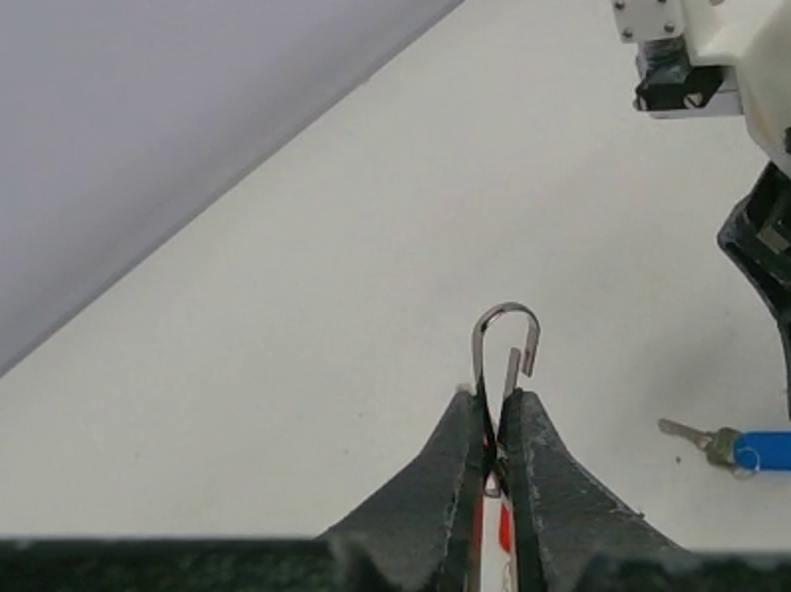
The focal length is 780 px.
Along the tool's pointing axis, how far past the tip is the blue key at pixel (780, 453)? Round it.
0.13 m.
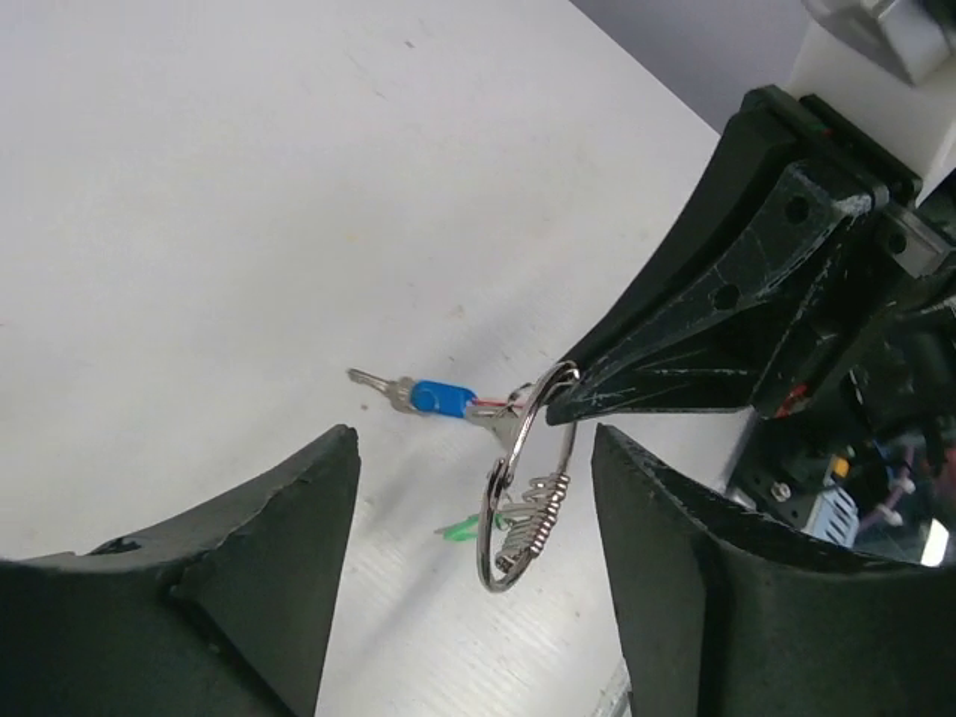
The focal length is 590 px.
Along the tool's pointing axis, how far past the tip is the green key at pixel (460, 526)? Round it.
0.08 m.
